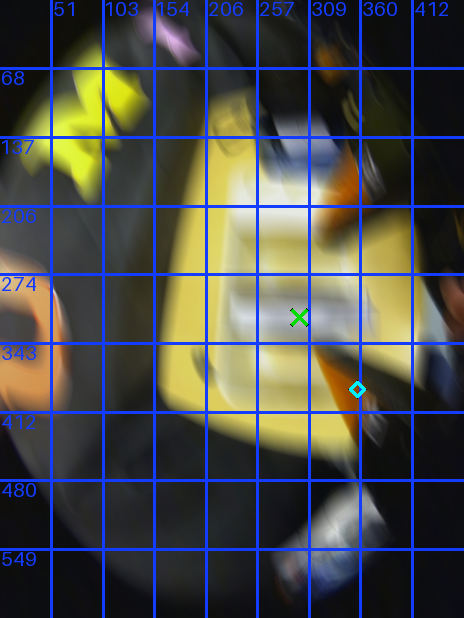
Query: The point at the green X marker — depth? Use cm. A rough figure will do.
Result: roughly 17 centimeters
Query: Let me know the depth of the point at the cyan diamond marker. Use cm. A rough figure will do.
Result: roughly 8 centimeters
